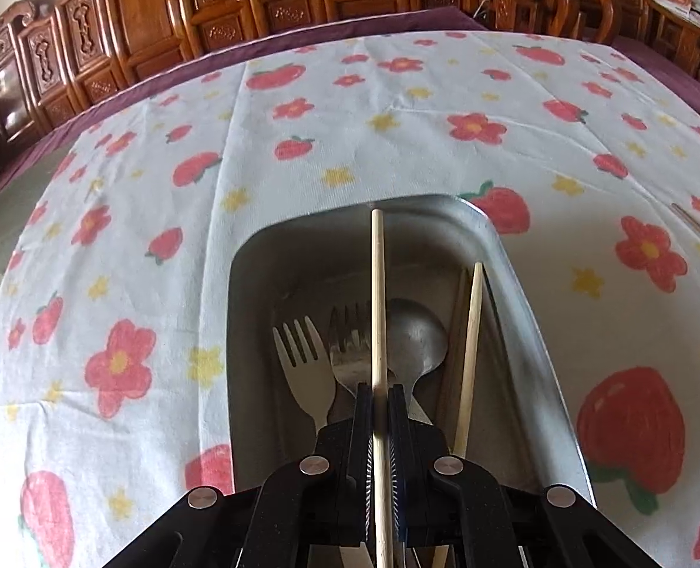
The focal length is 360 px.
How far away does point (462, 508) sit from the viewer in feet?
0.199

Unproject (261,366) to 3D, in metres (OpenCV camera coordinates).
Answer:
(-0.043, 0.039, 0.168)

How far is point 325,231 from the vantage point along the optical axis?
0.586ft

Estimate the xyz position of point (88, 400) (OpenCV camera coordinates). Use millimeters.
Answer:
(-182, 75, 191)

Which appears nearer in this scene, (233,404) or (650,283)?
(233,404)

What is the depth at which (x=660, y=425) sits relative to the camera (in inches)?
5.21

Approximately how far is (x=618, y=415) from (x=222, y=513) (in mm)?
188

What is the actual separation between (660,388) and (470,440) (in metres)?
0.123

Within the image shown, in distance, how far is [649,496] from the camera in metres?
0.113

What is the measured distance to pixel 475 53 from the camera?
0.401 m

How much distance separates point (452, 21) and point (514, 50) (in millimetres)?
551

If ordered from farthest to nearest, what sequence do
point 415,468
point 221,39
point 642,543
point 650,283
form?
point 221,39 > point 650,283 > point 642,543 > point 415,468

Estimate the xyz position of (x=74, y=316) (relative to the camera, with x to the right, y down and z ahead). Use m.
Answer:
(-0.229, 0.022, 0.234)

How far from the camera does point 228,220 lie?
259 mm

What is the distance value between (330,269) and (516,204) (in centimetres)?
13.9

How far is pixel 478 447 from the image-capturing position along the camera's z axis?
0.149 metres

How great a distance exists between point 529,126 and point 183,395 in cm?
35.3

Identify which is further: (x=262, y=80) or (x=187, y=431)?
(x=262, y=80)

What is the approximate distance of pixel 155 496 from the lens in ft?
0.501

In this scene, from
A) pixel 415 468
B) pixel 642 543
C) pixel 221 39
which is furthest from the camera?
pixel 221 39

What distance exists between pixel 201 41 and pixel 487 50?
0.952 meters

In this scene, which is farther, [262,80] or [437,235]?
[262,80]

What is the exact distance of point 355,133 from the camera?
0.301 metres
